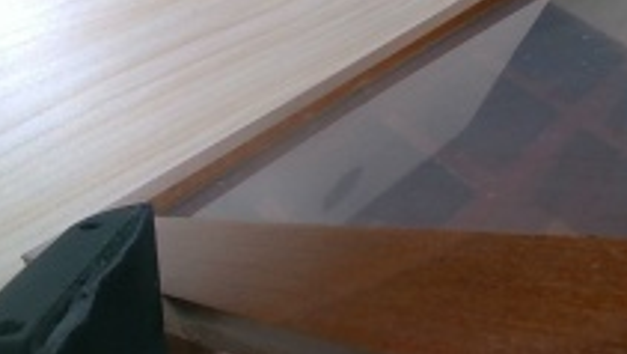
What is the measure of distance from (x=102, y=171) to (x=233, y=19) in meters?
0.125

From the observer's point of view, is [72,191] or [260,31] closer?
[72,191]

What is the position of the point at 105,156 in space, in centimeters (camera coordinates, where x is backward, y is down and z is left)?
(-27.7, -0.9, 8.8)

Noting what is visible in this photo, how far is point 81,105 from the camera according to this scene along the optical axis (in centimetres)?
29.4

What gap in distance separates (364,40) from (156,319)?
28.7 centimetres

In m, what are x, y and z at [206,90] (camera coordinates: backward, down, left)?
(-0.313, -0.041, 0.051)

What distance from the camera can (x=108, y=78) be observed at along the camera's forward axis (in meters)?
0.308

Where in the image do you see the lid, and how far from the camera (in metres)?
[595,319], 0.058 metres

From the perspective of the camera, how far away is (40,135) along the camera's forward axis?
279 millimetres

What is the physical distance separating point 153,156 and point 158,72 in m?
0.055

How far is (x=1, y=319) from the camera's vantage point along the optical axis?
0.232 feet

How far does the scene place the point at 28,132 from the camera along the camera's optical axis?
0.279m

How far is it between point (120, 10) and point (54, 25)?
0.111 feet

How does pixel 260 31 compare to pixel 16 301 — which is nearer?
pixel 16 301

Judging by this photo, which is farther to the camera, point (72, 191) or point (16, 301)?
point (72, 191)

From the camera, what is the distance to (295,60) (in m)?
0.338

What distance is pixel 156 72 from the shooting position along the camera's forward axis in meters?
0.316

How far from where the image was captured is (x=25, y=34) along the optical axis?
1.053 feet
